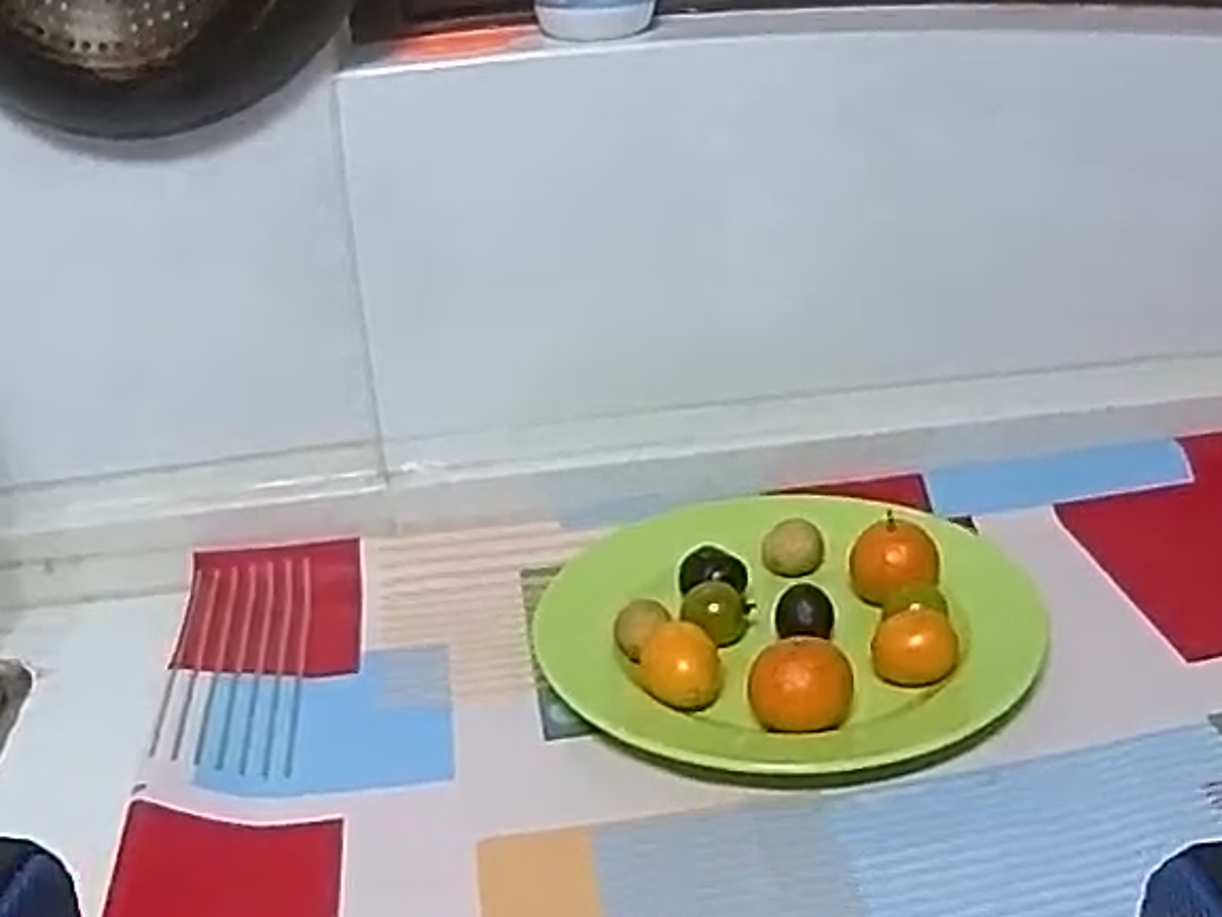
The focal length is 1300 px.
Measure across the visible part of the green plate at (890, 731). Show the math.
Physical size: about 21.9 cm
Edges: (532, 636), (1047, 636)
Size in the image = 1047 - 532 = 515 px
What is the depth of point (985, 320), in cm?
66.1
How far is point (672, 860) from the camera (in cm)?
44.2
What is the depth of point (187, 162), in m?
0.575
